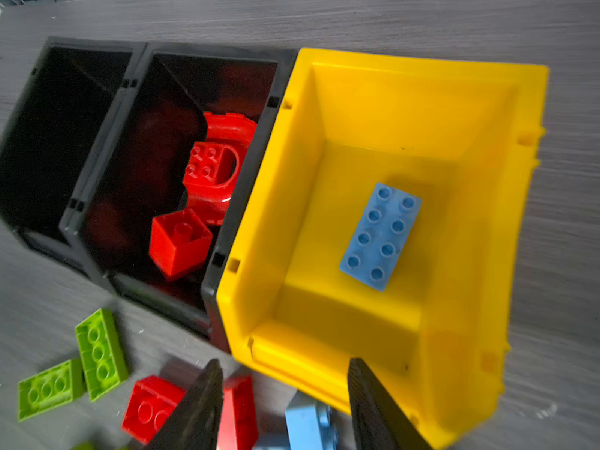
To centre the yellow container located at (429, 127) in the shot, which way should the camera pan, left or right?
right
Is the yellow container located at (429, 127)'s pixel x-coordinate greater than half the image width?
yes
